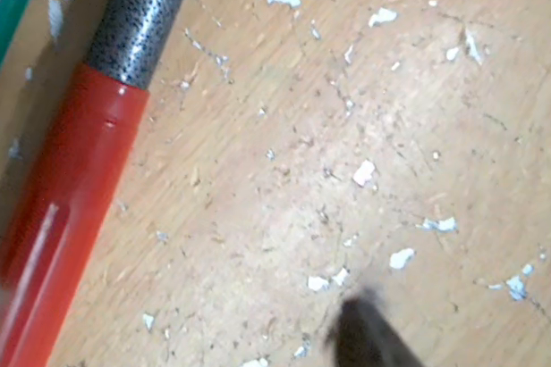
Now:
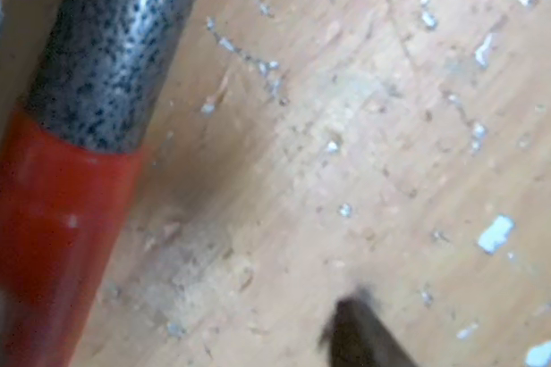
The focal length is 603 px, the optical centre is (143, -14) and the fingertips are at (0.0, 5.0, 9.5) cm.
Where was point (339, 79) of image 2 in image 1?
[264, 68]
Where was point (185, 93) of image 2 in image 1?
[171, 74]
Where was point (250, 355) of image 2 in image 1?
[211, 256]
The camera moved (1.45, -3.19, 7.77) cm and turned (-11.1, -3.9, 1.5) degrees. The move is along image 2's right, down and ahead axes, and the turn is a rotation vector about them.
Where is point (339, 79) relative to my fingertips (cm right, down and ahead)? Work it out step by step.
In image 1: (264, 68)
Lens distortion: small
Without the rotation = (264, 68) rotated by (11.1, 3.9, -1.5) degrees = (307, -53)
Shift in y = -53 - 79 = -132 px
Pixels from centre = -53 - (-14) = -39 px
Depth = (focal length * move down - pixels from centre * move ahead) / shift = (603 * (-3.19) - (-39) * 7.77) / (-132) = (-1923.57 - (-303.03)) / (-132) = -1620.54 / (-132) = 12.3 cm
Right of the camera = (x - centre x) * depth / focal length = (339 - 143) * 12.3 / 603 = 4.0 cm
Down from the camera = (y - centre y) * depth / focal length = (79 - (-14)) * 12.3 / 603 = 1.9 cm
Offset = (right, down, depth) - fingertips = (4.0, 1.9, 12.3) - (0.0, 5.0, 9.5) = (4.0, -3.1, 2.8) cm
Is that point where the fingertips would close? no
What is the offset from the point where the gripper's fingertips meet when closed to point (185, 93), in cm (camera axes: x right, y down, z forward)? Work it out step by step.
In image 1: (171, 74)
Lens distortion: small
Without the rotation = (171, 74) rotated by (11.1, 3.9, -1.5) degrees = (213, -45)
Shift in y = -45 - 93 = -138 px
Pixels from centre = -45 - (-14) = -31 px
Depth = (focal length * move down - pixels from centre * move ahead) / shift = (603 * (-3.19) - (-31) * 7.77) / (-138) = (-1923.57 - (-240.87)) / (-138) = -1682.7 / (-138) = 12.2 cm
Right of the camera ~ 0.8 cm
Down from the camera ~ 2.0 cm
Offset = (right, down, depth) - fingertips = (0.8, 2.0, 12.2) - (0.0, 5.0, 9.5) = (0.8, -3.0, 2.7) cm
Is that point where the fingertips would close? no
